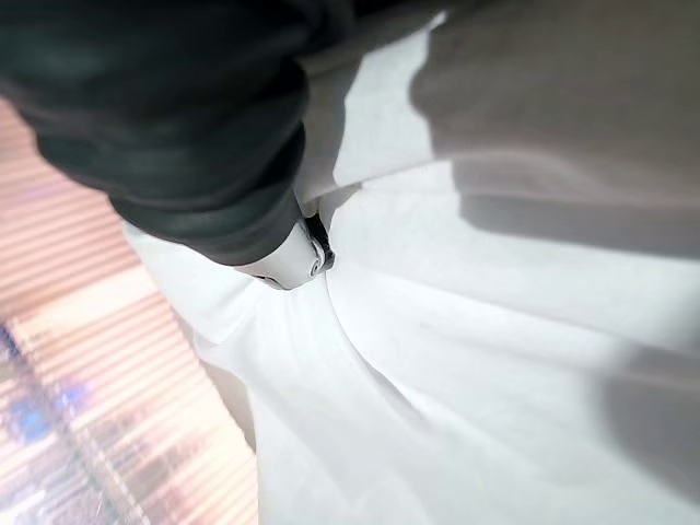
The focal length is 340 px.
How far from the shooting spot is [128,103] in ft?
0.31

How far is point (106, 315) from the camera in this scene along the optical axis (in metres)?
0.92

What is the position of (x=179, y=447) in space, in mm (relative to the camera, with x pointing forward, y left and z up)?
(990, 437, -482)

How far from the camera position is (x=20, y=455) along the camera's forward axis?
80.2cm

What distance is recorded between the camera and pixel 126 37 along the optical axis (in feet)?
0.27

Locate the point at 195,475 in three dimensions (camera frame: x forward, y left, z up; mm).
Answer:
(1002, 398, -566)

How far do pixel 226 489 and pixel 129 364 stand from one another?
18.59 inches

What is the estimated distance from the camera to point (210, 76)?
9.9 centimetres

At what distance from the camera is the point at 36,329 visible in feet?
2.81

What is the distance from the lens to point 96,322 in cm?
90.9

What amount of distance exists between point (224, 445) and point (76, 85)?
3.764ft

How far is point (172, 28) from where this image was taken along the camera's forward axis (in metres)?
0.09

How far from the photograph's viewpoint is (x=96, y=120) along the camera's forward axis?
3.95 inches

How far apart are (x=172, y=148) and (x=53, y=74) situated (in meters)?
0.03

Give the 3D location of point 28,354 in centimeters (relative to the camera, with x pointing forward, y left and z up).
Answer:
(84.2, 74.1, -18.5)

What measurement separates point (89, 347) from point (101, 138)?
99.5cm

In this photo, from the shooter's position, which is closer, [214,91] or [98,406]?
[214,91]

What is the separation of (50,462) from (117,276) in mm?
475

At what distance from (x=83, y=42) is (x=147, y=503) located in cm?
115.7

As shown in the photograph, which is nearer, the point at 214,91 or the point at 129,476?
the point at 214,91

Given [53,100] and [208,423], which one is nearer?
[53,100]
